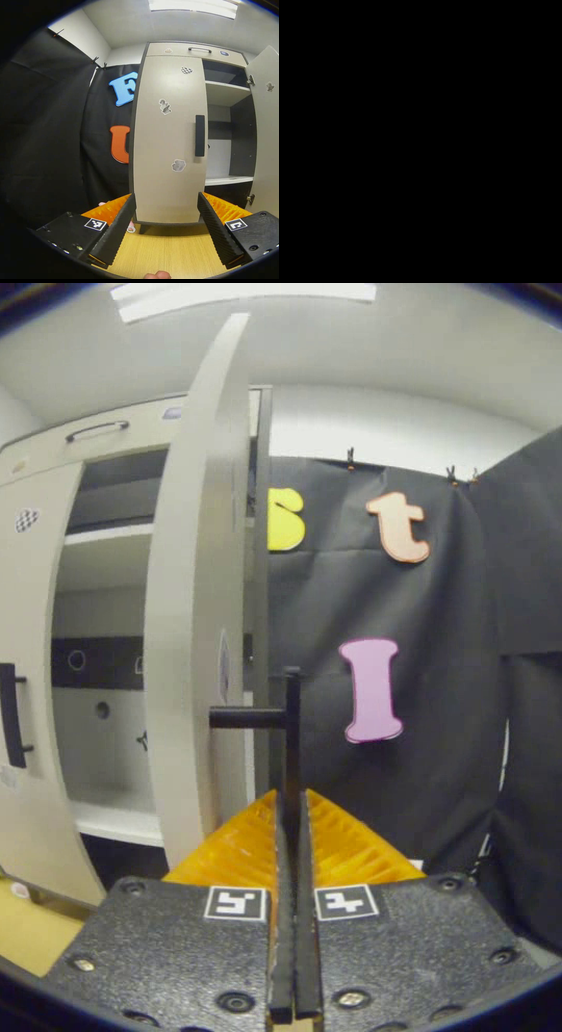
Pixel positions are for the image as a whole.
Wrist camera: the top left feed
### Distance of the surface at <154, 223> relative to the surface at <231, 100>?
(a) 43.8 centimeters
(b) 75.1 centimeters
(b)

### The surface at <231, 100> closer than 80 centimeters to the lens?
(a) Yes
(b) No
(a)

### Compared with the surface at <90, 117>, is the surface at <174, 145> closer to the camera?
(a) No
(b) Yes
(b)

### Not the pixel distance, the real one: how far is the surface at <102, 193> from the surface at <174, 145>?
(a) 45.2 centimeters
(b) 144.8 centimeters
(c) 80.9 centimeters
(c)

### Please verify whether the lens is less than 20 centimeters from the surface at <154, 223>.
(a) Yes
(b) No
(b)

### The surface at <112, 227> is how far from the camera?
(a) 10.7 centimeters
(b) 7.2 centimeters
(b)

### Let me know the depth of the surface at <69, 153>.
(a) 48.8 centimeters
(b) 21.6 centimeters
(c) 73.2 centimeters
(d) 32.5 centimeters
(c)

